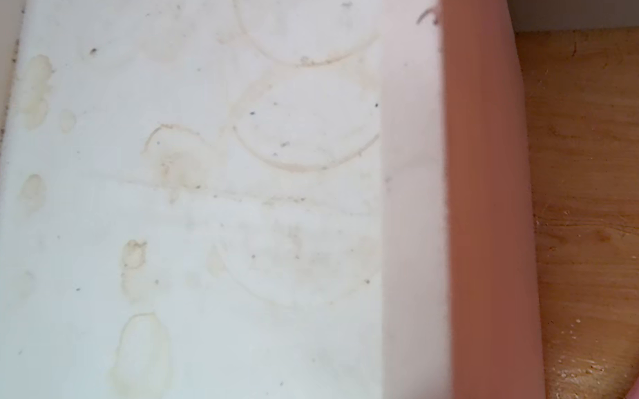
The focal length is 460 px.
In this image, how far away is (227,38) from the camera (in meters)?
0.155

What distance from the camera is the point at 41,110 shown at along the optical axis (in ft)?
0.640

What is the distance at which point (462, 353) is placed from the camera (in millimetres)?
84

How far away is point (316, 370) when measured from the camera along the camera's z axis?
4.96 inches

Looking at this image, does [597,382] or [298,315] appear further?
[597,382]

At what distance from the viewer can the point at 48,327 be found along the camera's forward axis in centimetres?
17.5

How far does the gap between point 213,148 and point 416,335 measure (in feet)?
0.302

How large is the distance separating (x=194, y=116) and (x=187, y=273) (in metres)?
0.045

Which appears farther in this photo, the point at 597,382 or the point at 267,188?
the point at 597,382

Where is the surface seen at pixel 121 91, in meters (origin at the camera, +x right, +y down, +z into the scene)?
(-0.063, -0.034, 0.175)

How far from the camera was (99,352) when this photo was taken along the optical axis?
16.2cm

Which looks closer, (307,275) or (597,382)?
(307,275)

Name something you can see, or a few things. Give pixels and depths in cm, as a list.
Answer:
- white box (186, 201): 15.4 cm

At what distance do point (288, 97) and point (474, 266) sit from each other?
0.073m

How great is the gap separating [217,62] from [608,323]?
29.3 cm

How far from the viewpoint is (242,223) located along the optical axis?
0.143 m

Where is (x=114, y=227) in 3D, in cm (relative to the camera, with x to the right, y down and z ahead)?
(-6.1, 0.8, 16.7)

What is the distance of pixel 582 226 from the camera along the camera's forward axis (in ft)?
1.003
